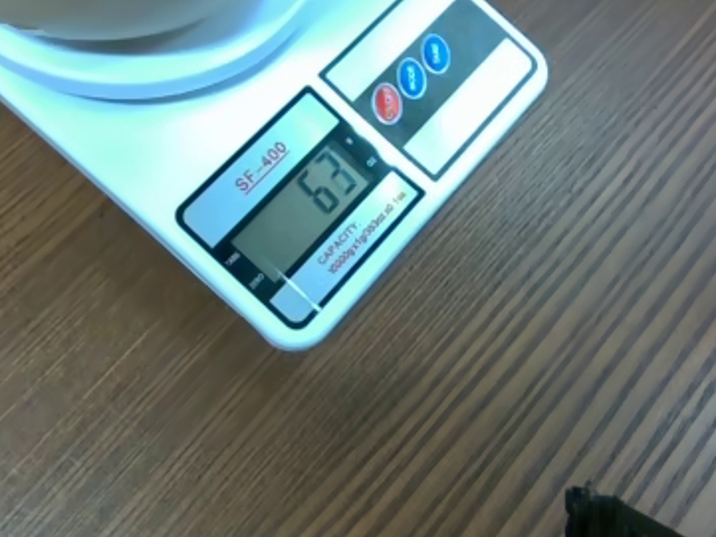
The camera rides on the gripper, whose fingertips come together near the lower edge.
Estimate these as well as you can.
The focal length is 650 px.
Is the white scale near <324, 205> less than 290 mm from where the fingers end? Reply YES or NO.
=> YES.
